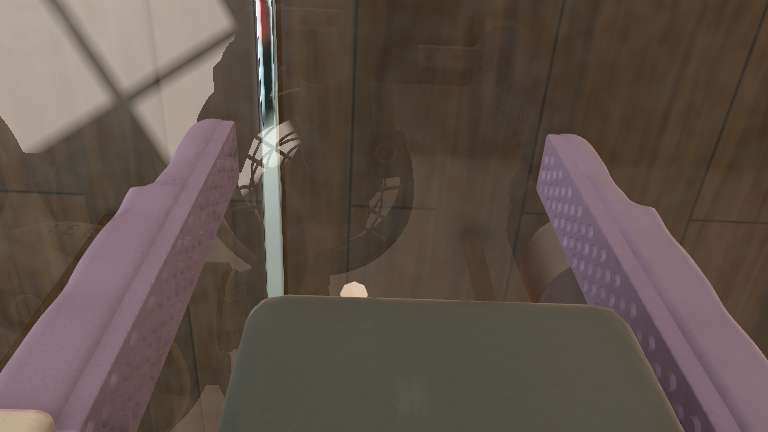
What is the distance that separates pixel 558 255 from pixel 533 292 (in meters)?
0.01

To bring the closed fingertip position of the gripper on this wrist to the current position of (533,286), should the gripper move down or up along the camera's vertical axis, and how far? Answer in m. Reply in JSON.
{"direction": "down", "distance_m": 0.036}

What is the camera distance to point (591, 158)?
15.1 centimetres

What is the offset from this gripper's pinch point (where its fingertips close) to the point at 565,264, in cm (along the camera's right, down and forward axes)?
(4.6, 2.9, -0.4)

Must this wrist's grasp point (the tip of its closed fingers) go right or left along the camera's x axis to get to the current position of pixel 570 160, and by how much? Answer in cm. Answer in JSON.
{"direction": "right", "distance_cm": 4.3}

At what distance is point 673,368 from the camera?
0.308ft

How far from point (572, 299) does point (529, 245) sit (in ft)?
0.09

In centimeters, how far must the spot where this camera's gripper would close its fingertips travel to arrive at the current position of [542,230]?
5.0

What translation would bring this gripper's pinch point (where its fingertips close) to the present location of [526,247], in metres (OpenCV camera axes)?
(0.040, 0.025, 0.016)

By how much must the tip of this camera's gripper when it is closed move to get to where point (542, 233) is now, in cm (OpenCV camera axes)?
(4.4, 2.1, 1.2)

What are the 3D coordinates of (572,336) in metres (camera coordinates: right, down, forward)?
(0.014, 0.009, 0.048)

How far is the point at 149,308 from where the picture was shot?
10.1 centimetres

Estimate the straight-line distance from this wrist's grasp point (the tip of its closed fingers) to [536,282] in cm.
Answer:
5.3

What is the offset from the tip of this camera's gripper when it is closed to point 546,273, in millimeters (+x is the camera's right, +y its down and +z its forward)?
(42, 32, 0)

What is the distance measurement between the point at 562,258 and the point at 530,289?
15mm

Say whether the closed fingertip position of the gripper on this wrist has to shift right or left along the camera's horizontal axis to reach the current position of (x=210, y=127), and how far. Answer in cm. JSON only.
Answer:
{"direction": "left", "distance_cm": 4.5}

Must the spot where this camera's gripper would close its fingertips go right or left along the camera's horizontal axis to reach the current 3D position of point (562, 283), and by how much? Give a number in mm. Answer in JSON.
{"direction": "right", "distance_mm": 44}

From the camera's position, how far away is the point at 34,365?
0.279 feet
